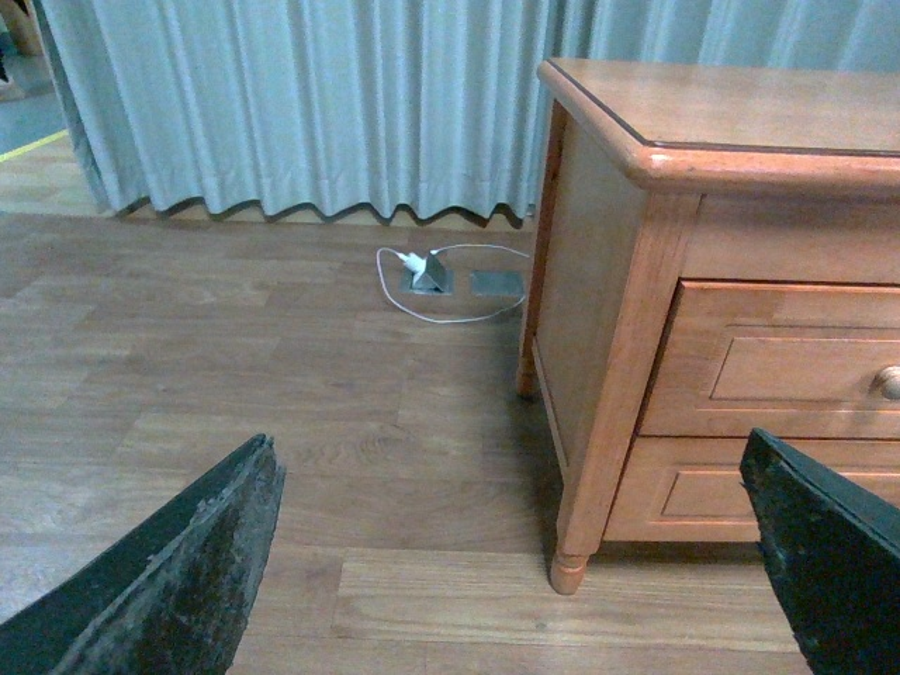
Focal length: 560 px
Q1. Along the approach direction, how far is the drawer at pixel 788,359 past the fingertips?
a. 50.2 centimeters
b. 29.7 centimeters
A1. b

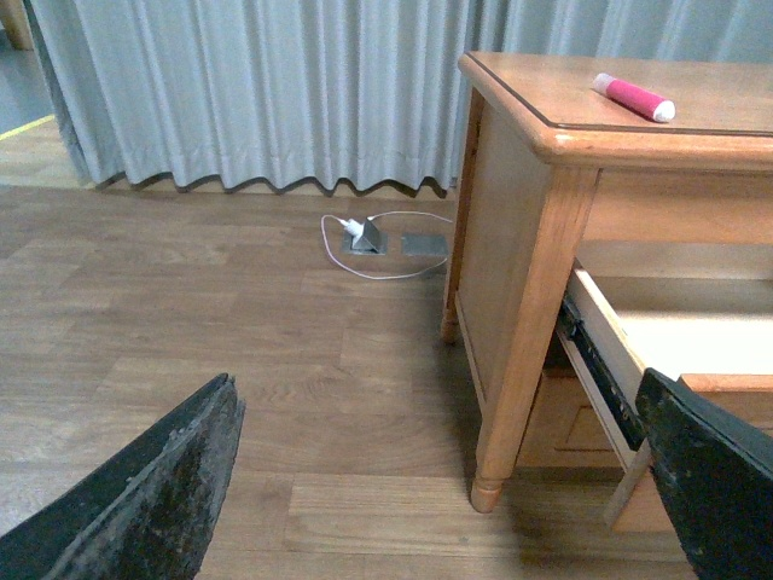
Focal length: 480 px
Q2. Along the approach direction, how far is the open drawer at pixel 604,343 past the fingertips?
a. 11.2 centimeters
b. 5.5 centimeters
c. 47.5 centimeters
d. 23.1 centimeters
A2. d

